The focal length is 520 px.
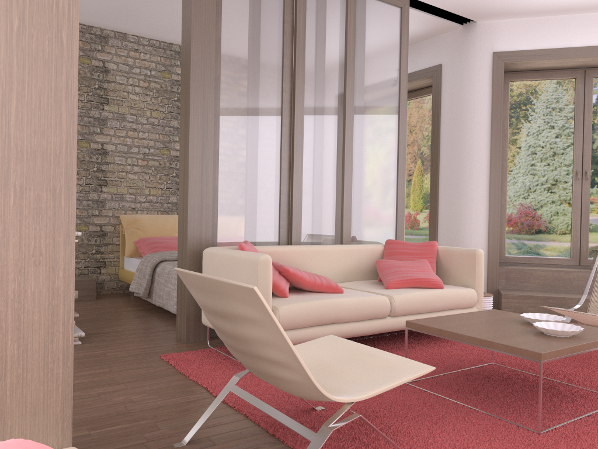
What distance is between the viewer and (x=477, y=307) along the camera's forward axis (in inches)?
171

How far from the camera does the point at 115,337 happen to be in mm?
4122

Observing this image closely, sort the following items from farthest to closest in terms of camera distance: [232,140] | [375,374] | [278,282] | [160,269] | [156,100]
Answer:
[156,100]
[160,269]
[232,140]
[278,282]
[375,374]

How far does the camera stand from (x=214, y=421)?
2.48m

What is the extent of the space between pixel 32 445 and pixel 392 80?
5.04 metres

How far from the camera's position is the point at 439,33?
6222 millimetres

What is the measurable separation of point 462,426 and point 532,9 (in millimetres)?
4749

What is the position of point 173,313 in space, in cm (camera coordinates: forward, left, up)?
(476, 116, -81)

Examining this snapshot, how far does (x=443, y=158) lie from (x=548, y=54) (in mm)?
1547

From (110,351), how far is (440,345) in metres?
2.46

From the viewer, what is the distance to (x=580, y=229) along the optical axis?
5.91 meters

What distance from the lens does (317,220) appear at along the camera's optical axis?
15.6 feet

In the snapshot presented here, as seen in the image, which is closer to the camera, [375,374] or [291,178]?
[375,374]

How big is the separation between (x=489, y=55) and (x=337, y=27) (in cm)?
204

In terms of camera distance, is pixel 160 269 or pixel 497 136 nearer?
pixel 160 269

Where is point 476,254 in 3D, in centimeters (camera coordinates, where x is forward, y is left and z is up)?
(434, -149, -25)

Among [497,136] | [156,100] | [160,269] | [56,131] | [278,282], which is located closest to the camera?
[56,131]

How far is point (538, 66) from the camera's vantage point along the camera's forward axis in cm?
587

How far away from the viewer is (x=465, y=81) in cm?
597

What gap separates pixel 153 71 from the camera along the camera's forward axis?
21.9 ft

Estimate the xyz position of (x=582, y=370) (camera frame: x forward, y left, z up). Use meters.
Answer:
(3.41, -1.86, -0.96)

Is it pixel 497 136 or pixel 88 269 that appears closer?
pixel 497 136

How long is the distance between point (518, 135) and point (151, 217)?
4.55 meters
